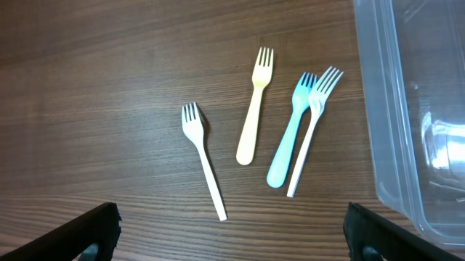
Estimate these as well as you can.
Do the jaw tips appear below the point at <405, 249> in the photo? no
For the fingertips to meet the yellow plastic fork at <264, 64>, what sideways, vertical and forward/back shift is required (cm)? 4.4 cm to the right, 1.2 cm up and 26.3 cm forward
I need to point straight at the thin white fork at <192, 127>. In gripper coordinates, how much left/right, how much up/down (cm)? 5.4 cm to the left and 6.6 cm down
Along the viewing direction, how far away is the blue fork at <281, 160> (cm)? 30.3 cm
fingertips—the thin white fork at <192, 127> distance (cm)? 23.6 cm
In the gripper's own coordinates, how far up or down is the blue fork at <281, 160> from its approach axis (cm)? 9.6 cm down
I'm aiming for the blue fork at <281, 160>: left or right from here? right
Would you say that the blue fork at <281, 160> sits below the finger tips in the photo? no
